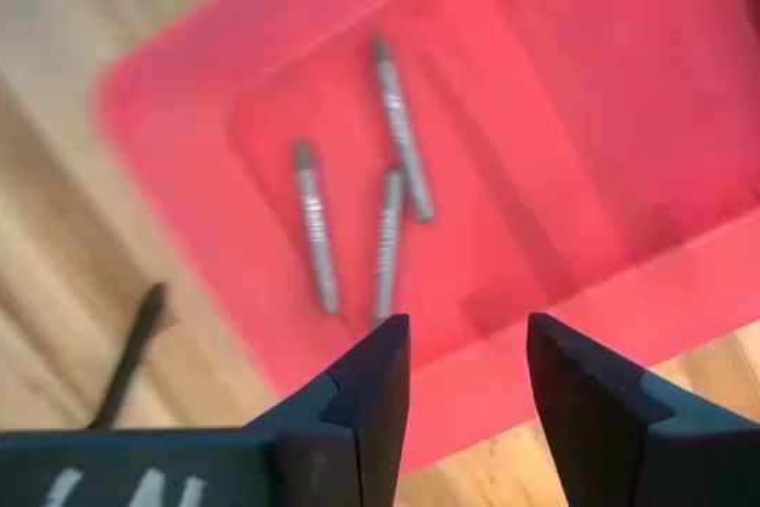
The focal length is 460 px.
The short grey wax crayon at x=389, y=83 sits fourteen centimetres from the gripper's fingertips.
